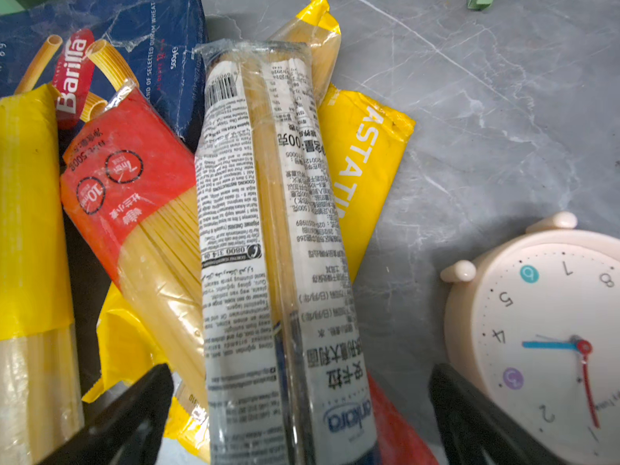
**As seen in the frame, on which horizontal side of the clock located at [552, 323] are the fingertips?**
left

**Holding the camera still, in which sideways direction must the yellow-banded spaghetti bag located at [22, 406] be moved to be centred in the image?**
right

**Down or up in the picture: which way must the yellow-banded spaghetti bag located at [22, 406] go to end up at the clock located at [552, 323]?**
up

